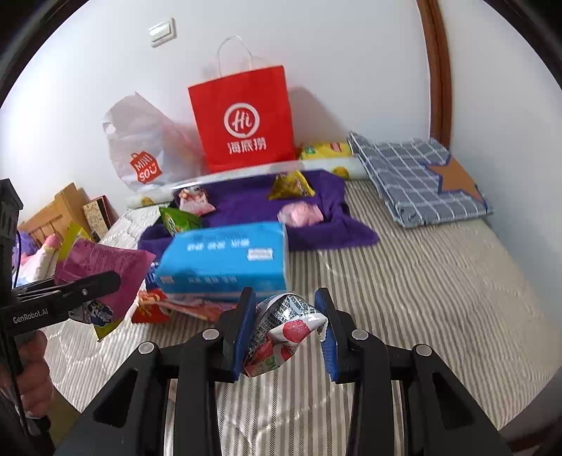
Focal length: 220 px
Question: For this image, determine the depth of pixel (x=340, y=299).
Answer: Maybe 0.231 m.

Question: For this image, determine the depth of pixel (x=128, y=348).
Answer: Maybe 0.195 m.

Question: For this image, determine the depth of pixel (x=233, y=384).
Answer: Maybe 0.166 m.

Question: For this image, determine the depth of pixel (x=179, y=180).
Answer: Maybe 0.498 m.

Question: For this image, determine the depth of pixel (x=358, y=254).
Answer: Maybe 0.285 m.

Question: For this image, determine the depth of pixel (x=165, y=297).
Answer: Maybe 0.229 m.

